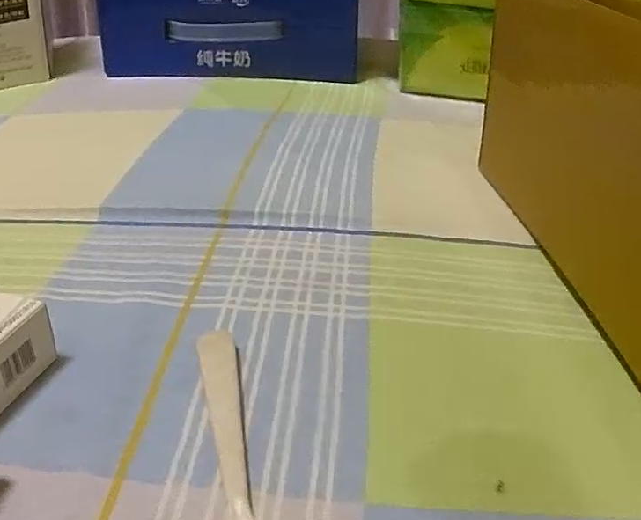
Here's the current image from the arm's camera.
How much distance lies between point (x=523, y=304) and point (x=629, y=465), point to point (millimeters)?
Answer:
The distance is about 96 millimeters.
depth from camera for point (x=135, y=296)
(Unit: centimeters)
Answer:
Roughly 27.1 centimeters from the viewpoint.
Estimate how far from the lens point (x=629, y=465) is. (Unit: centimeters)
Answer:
Somewhere near 20.0 centimeters.
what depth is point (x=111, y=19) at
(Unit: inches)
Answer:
21.1 inches or so.
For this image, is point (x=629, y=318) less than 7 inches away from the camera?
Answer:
No.
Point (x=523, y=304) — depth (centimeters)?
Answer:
About 28.2 centimeters.
